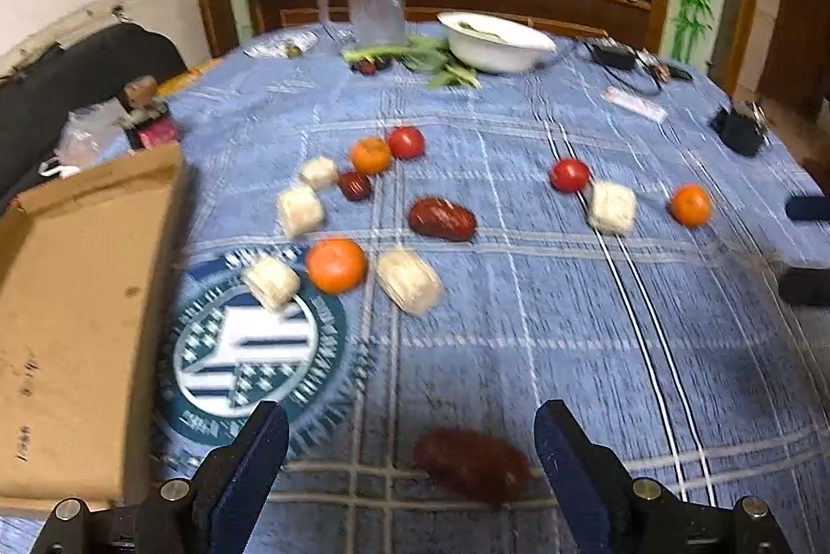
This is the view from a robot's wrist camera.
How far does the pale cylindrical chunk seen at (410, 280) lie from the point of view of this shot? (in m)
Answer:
0.210 m
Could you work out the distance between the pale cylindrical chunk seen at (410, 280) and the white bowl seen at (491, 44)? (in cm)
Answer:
35.9 cm
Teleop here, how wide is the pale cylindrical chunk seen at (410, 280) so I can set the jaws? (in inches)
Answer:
1.1 in
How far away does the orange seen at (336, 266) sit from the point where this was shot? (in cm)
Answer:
22.1 cm
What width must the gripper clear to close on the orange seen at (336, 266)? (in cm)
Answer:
3.4 cm
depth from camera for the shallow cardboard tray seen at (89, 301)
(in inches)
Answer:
8.8 in
